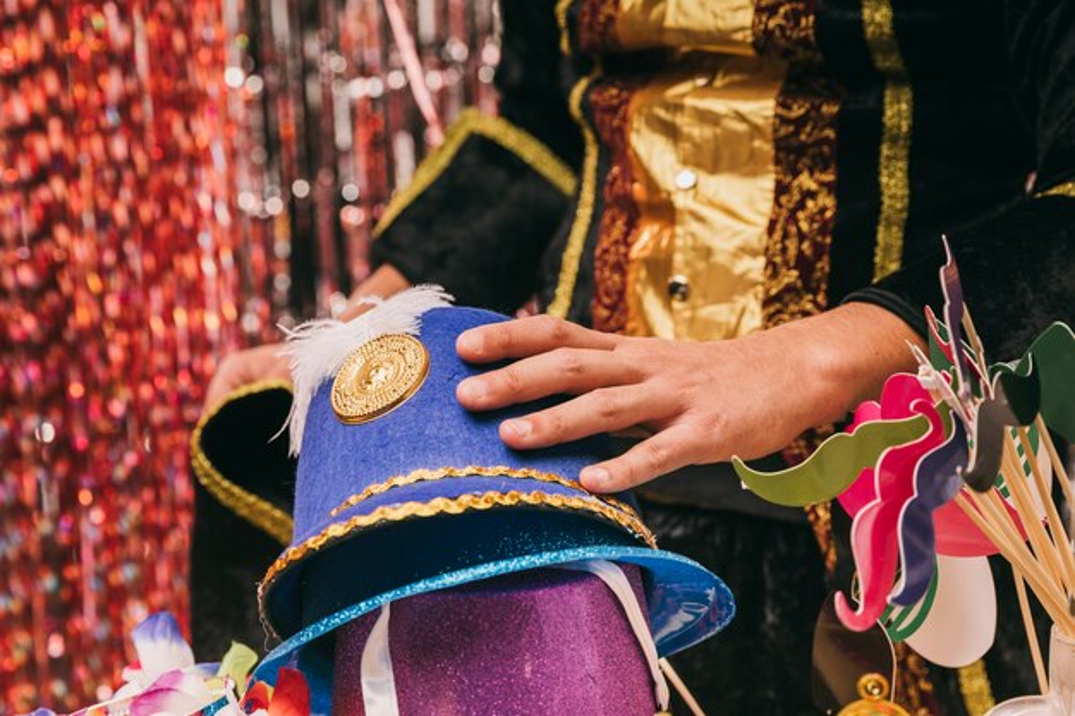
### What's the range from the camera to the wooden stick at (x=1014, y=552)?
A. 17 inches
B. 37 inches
B. 37 inches

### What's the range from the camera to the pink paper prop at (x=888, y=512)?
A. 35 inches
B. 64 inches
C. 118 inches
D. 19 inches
A. 35 inches

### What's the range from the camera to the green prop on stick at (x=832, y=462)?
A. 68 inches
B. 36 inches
B. 36 inches

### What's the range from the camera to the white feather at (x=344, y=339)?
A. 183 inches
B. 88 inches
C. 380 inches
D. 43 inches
D. 43 inches

